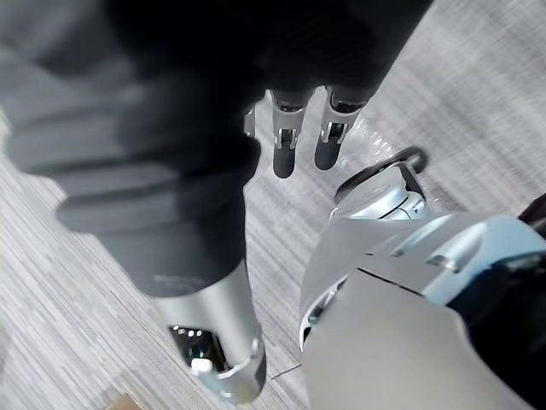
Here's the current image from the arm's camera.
Question: Let me know the depth of the point at (368, 62). Answer in cm. Use a full sentence.
Answer: The estimated depth of the point at (368, 62) from the camera is 6.7 cm.

Question: Let me know the depth of the point at (525, 15). Answer in cm. Use a full sentence.
Answer: The estimated depth of the point at (525, 15) from the camera is 46.9 cm.

Question: Let me know the depth of the point at (421, 180). Answer in cm. Use a full sentence.
Answer: The estimated depth of the point at (421, 180) from the camera is 57.7 cm.

Question: Let me know the depth of the point at (249, 321). Answer in cm. Use a full sentence.
Answer: The estimated depth of the point at (249, 321) from the camera is 8.8 cm.

Question: Let me know the depth of the point at (89, 395). Answer in cm. Use a full sentence.
Answer: The estimated depth of the point at (89, 395) from the camera is 126.4 cm.

Question: Let me know the depth of the point at (469, 201). Answer in cm. Use a full sentence.
Answer: The estimated depth of the point at (469, 201) from the camera is 56.2 cm.

